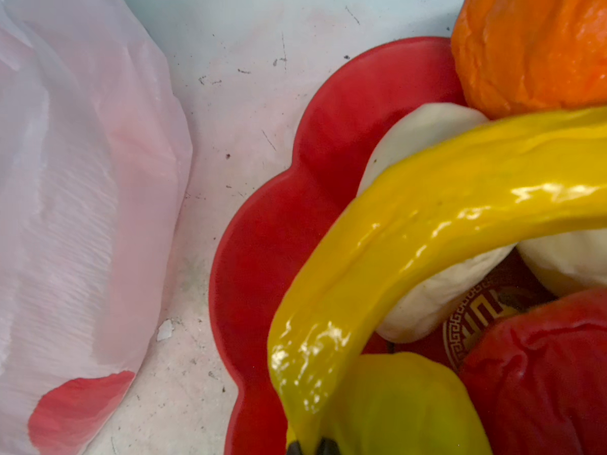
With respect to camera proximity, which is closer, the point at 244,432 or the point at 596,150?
the point at 596,150

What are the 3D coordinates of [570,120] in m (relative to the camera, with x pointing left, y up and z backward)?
(-0.069, 0.025, -0.090)

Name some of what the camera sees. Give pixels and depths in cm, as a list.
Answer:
- long yellow banana (499, 196): 8.7 cm

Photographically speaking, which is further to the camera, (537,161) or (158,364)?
(158,364)

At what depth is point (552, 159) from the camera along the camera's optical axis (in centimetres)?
8.7

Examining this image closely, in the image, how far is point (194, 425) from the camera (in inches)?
6.86

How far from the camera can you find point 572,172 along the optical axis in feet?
0.28

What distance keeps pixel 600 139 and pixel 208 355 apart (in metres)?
0.18

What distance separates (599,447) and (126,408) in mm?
208

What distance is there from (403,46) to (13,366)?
0.19 metres

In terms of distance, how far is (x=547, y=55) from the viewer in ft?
0.34

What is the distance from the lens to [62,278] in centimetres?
12.7

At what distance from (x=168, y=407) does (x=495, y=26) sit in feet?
0.70

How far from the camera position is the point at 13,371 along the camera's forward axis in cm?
11.8

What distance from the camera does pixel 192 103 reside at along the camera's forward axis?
0.810 feet

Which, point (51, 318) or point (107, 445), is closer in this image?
point (51, 318)

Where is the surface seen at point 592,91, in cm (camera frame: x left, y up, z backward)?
(-8.4, 3.6, -10.2)

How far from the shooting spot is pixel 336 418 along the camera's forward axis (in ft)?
0.28
